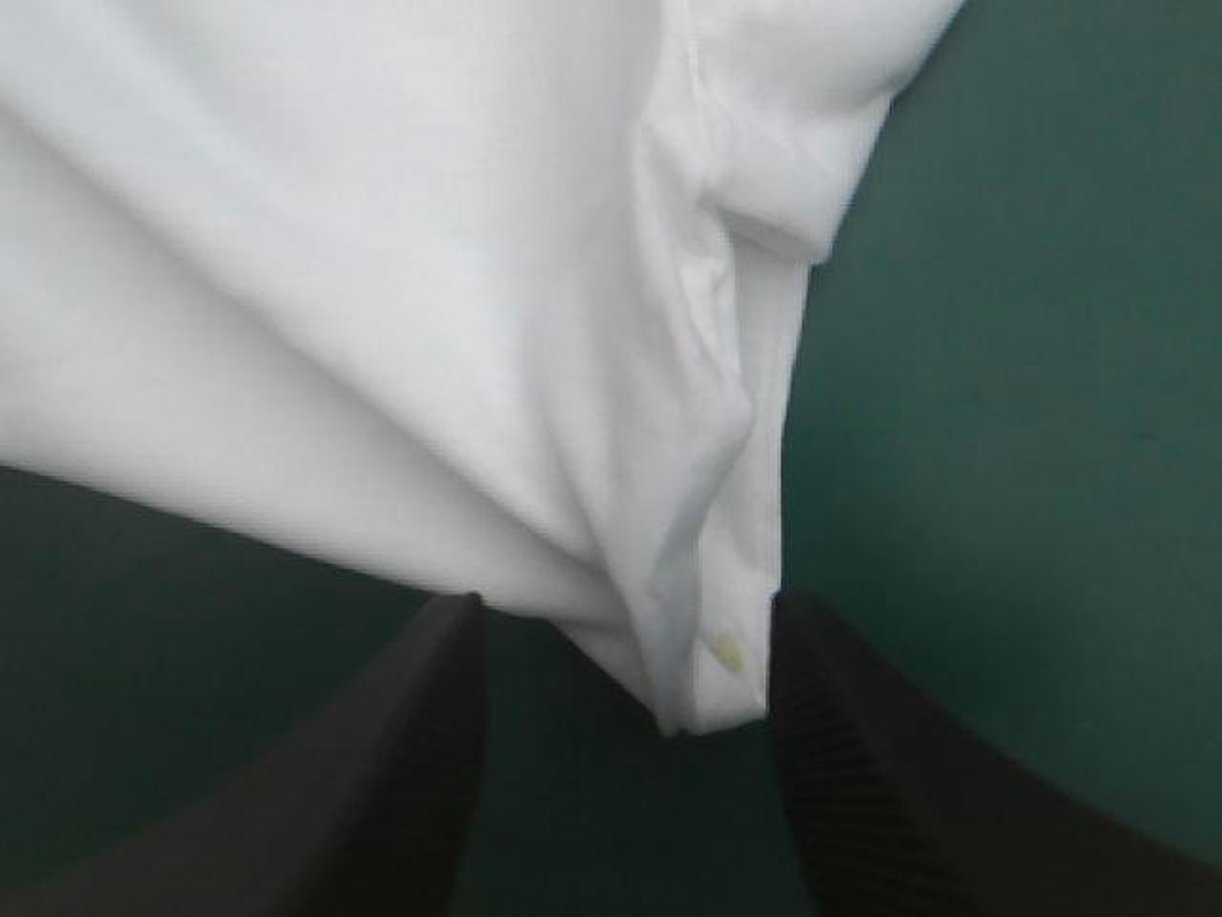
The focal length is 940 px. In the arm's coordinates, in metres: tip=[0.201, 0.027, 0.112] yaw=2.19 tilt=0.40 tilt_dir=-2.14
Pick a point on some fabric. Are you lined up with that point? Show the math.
Fabric: at (409, 291)
Spot straight below the gripper: (626, 649)
Offset right in the image: about -0.042 m
Offset up in the image: about 0.053 m
Image right, in the arm's axes = (cos(yaw), sin(yaw)) = (cos(2.19), sin(2.19)) = (-0.580, 0.814)
Image up, in the arm's axes = (-sin(yaw), cos(yaw)) = (-0.814, -0.580)
Move = offset right * image right + offset up * image up = -0.042 * (-0.580, 0.814) + 0.053 * (-0.814, -0.580) = (-0.019, -0.065) m
Goal = tip + move = (0.201, 0.027) + (-0.019, -0.065) = (0.182, -0.038) m
Distance to move = sqrt((-0.019)^2 + (-0.065)^2) = 0.068 m
Lined up (within 0.02 m)? 0.068 >= 0.02, so no
